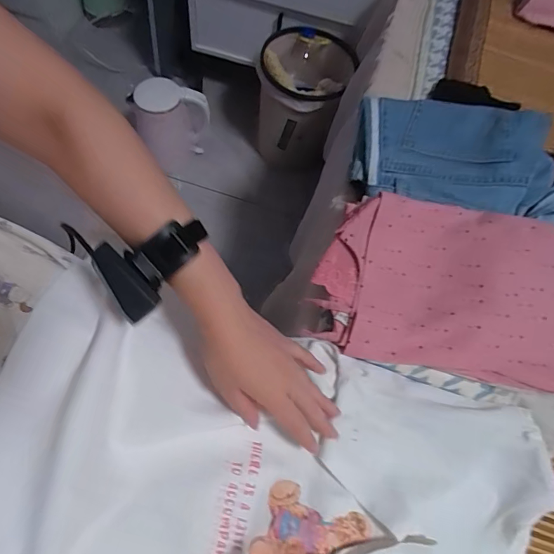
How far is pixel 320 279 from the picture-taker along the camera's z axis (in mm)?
468

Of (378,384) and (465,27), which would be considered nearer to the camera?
(378,384)

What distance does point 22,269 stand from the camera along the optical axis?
1.300ft

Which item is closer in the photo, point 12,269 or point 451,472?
point 12,269

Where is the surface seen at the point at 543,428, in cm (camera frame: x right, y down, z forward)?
(27.7, 15.9, 45.8)

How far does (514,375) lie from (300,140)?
82.6 cm

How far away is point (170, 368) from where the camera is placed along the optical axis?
0.398 meters

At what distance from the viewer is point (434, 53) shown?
71.3 centimetres

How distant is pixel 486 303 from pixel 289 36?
856 mm

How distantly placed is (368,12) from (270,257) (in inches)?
22.78

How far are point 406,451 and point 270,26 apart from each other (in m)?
1.036

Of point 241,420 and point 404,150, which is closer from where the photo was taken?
point 241,420

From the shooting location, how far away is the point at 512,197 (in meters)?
0.527

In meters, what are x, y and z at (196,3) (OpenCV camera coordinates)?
(-0.218, -0.725, 1.028)

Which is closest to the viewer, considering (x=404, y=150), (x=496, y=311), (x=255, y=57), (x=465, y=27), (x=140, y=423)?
(x=140, y=423)

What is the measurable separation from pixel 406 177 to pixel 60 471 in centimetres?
50.8

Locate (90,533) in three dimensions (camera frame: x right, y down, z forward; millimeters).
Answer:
(-164, 224, 344)

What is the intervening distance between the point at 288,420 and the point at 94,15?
154.2 centimetres

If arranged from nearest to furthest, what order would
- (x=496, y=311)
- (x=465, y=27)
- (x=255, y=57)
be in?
(x=496, y=311)
(x=465, y=27)
(x=255, y=57)

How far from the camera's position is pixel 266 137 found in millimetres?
1118

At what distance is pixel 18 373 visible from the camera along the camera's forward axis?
355mm

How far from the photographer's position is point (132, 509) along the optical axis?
0.363 m

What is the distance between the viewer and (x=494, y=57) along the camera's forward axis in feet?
2.429
